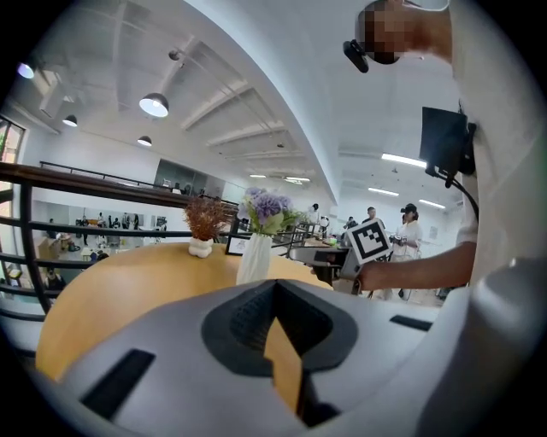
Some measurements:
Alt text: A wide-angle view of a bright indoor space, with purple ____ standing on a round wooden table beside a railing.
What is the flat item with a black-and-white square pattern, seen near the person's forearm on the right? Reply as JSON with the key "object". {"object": "fiducial marker"}
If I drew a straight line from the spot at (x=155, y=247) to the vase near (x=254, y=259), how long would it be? About 0.48 m.
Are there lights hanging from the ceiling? Yes, there are.
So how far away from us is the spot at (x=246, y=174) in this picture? Looks like 6.28 m.
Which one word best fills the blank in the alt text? Flowers
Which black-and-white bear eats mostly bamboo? The giant panda
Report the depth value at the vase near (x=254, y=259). That's 0.28 m.
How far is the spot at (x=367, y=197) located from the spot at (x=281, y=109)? Close to 5.17 m.
